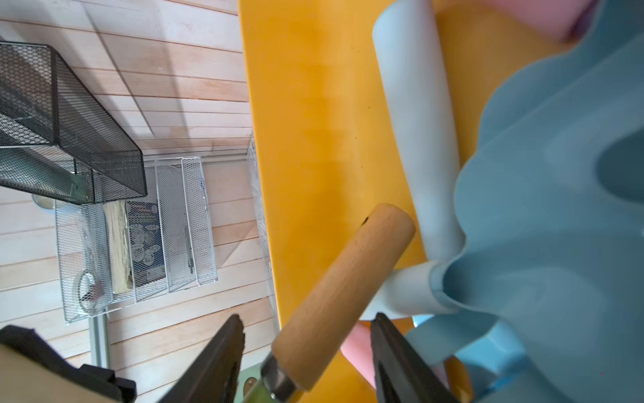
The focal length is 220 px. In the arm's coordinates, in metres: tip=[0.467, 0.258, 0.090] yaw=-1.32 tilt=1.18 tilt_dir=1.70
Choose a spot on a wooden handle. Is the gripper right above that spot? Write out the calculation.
Wooden handle: at (349, 276)
Where the gripper would land: (310, 327)
Error right in the picture ≈ 0.001 m
Error up in the picture ≈ 0.020 m
Picture right, in the arm's axes = (cos(yaw), sin(yaw)) = (cos(-1.32), sin(-1.32)) = (0.248, -0.969)
Picture up, in the arm's axes = (-sin(yaw), cos(yaw)) = (0.969, 0.248)
Move = error right × picture right + error up × picture up = 0.001 × (0.248, -0.969) + 0.020 × (0.969, 0.248) = (0.020, 0.004) m
Target = tip + move = (0.467, 0.258) + (0.020, 0.004) = (0.487, 0.262) m
Distance to move = √(0.020² + 0.004²) = 0.02040 m
Lined up (within 0.02 m)? 0.02040 ≥ 0.02, so no
